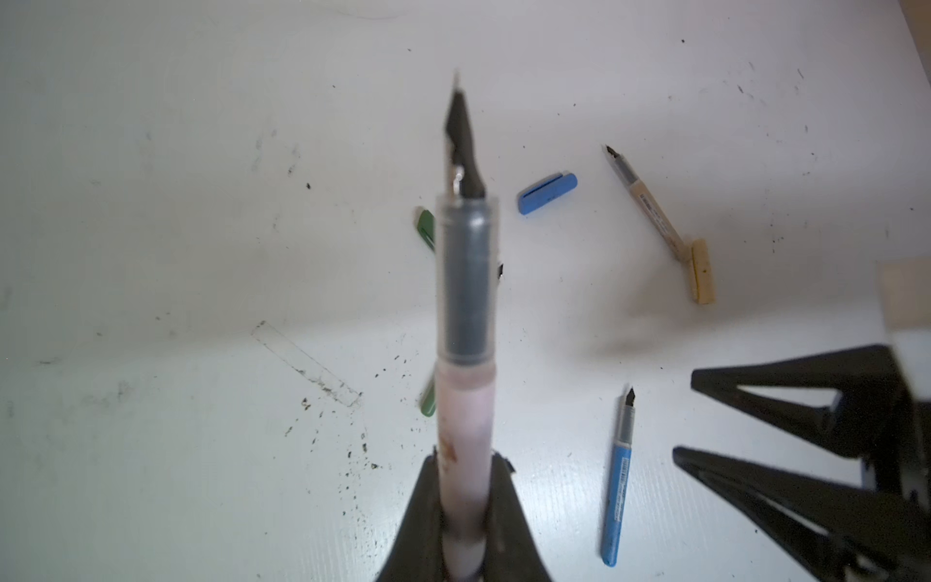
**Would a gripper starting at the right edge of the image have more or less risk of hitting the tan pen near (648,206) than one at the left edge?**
More.

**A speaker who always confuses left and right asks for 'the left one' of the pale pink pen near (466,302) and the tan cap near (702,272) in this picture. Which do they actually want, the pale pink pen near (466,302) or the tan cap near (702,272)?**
The tan cap.

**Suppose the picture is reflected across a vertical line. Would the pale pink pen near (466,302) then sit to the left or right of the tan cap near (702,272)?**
Right.

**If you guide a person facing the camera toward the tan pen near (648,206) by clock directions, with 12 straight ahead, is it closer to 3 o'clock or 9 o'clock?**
9 o'clock.

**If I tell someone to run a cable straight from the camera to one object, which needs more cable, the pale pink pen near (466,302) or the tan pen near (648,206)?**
The tan pen.

